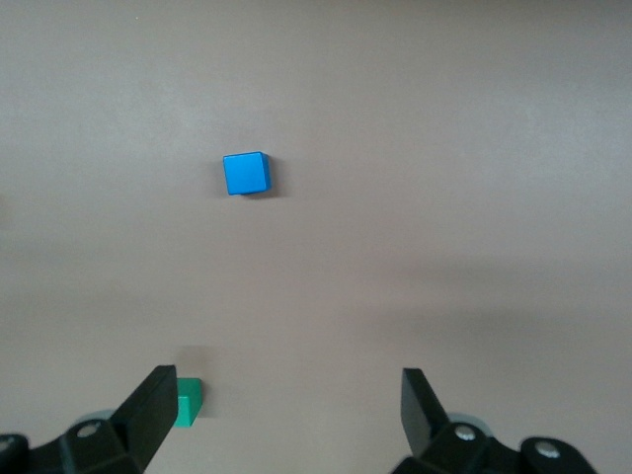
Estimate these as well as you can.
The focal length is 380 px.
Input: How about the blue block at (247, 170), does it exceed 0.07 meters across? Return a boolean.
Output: false
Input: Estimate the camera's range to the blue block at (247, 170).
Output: It's 18.8 inches away.
